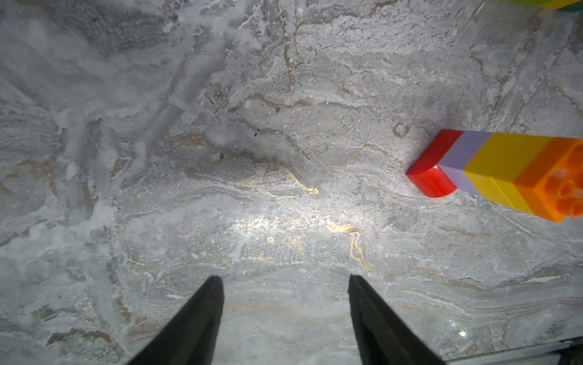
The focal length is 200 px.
At what distance from the camera does the yellow brick seen at (509, 151) appear? Roughly is fine. Tell me briefly. Close to 122 mm.
Give me the in-plane correction for aiming the gripper at the yellow brick seen at (509, 151). Roughly is fine. Tell me briefly. About 133 mm right and 44 mm up.
